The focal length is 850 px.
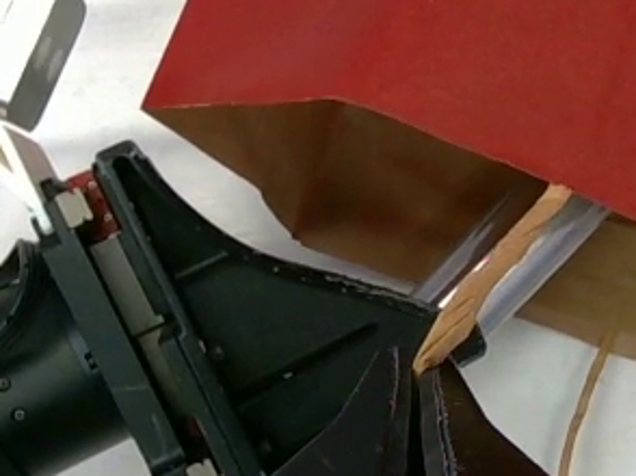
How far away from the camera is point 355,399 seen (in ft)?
0.381

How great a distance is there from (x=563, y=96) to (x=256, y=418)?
0.128 meters

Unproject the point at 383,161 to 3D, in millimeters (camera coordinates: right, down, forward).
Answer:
(26, -30, 332)

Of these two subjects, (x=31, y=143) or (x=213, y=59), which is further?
(x=31, y=143)

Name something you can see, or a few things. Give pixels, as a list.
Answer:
- cord handle (496, 273)

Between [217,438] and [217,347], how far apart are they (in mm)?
23

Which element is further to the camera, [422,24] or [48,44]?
[48,44]

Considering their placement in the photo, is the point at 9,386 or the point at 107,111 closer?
the point at 9,386

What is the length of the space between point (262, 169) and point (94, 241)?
93mm

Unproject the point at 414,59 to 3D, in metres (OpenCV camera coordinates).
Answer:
(0.017, -0.032, 0.152)

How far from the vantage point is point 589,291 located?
0.332m

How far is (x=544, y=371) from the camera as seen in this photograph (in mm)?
344

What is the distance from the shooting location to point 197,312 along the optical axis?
22.9 cm

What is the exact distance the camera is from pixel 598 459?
0.335 metres

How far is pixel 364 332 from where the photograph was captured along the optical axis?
9.56 inches

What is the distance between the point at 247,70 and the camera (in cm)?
17.6

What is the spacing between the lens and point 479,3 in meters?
0.154

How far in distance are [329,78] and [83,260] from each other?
93mm
